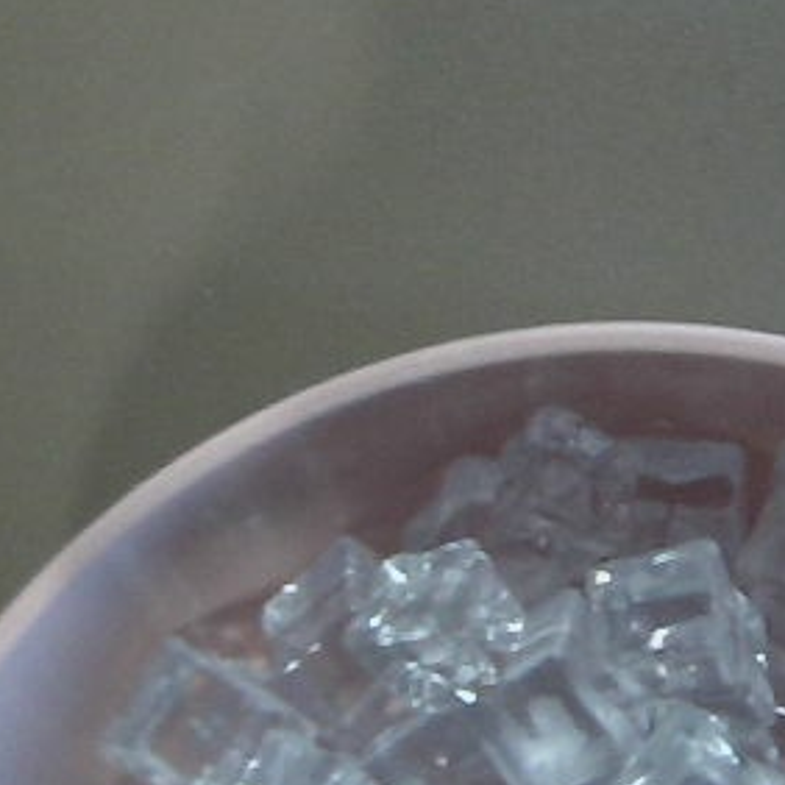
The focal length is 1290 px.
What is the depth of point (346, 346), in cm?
25.6
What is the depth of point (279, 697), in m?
0.20
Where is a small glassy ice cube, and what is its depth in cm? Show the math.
Pixel: (677, 636)
Endpoints: (603, 656), (762, 627)
Size in the image = √((762 − 603)² + (656 − 627)²) = 162 px
Actual size ≈ 2.5 cm
Depth = focal length × actual size ÷ size in the image = 1290 × 2.5 ÷ 162 = 19.9 cm
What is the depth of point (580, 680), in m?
0.20
